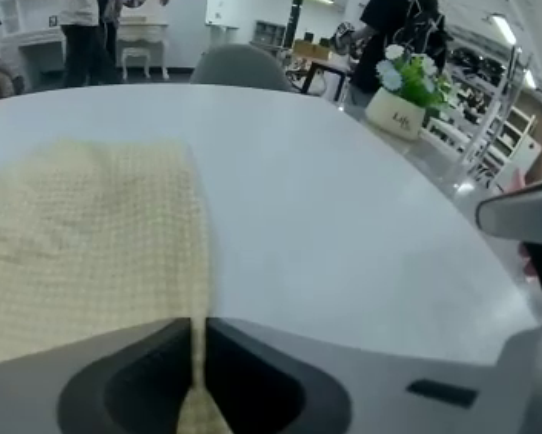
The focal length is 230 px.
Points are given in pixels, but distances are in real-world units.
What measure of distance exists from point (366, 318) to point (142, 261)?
5.86 inches

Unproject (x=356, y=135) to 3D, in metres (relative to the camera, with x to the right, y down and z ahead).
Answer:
(0.163, -0.145, 0.426)

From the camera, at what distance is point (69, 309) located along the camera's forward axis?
0.092 metres

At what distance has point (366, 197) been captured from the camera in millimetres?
274

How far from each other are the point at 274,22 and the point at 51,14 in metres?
4.907

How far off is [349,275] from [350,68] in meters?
1.463

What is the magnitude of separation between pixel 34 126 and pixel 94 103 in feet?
0.340

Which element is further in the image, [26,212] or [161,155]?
[161,155]

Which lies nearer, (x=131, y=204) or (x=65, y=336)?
(x=65, y=336)

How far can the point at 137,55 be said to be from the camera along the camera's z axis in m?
2.304

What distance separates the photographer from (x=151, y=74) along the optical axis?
2621mm

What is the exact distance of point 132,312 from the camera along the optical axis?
106 mm

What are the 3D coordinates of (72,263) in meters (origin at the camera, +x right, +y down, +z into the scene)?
(-0.115, 0.031, 0.104)

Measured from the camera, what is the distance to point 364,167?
0.332m

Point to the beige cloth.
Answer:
(8, 255)

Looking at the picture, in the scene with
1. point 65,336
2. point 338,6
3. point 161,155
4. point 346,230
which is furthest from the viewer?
point 338,6

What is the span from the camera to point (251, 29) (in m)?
4.676

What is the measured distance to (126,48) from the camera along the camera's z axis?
2171mm
